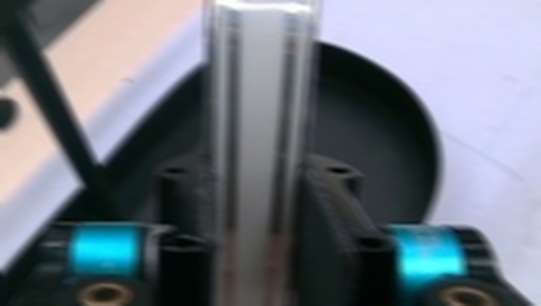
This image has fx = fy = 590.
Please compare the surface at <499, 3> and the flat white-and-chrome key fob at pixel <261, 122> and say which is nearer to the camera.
the flat white-and-chrome key fob at pixel <261, 122>

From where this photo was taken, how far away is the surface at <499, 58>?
36.6 cm

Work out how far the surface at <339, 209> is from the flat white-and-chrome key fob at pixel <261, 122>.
1.9 cm

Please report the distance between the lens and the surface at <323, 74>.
35.8 cm

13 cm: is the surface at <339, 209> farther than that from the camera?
no

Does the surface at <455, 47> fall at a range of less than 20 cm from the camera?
no

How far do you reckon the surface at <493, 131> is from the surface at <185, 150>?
17.1 cm

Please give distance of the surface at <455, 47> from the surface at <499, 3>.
4.6 cm

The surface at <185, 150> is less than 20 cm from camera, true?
no

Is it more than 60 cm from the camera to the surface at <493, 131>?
no

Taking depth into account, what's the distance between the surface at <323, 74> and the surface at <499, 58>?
10.3 cm

